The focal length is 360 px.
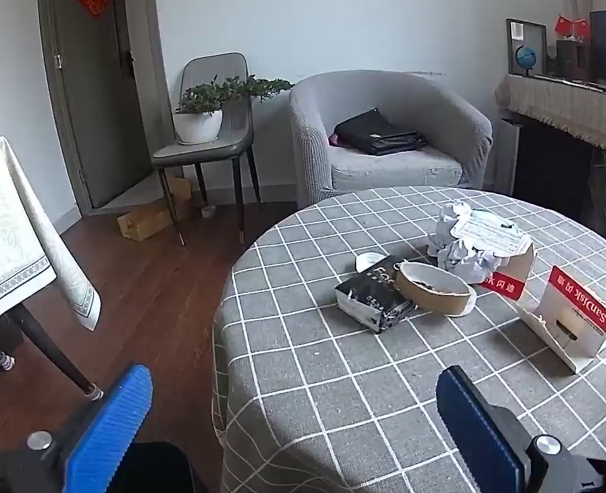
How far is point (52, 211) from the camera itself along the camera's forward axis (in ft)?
6.205

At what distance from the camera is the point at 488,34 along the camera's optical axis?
1382 mm

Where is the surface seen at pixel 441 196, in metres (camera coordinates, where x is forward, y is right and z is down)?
(0.512, 0.209, -0.077)

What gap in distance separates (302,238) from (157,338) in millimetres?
829

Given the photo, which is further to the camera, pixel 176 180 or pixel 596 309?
pixel 176 180

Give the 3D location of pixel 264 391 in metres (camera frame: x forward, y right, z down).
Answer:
(0.228, -0.026, 0.098)

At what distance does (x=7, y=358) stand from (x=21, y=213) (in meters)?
0.810

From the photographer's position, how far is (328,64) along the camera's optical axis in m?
1.578

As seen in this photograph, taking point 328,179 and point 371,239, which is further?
point 328,179

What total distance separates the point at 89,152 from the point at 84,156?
0.207 feet

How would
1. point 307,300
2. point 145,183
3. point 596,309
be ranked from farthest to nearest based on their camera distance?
point 145,183, point 307,300, point 596,309

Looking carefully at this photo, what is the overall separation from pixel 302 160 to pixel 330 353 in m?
0.976

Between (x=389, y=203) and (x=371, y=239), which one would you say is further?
(x=389, y=203)

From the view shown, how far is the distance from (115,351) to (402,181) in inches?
43.47

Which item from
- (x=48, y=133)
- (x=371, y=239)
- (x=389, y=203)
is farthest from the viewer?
(x=48, y=133)

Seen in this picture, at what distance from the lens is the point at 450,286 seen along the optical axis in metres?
0.277

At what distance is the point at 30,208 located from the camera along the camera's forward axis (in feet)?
1.693

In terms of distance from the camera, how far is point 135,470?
44.5 cm

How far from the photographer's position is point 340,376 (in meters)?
0.237

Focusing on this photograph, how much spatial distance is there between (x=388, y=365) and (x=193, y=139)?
1458mm

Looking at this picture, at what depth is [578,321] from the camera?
0.732 ft

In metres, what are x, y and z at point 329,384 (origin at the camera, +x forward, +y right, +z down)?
(0.231, 0.018, 0.093)

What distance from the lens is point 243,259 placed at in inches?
15.25
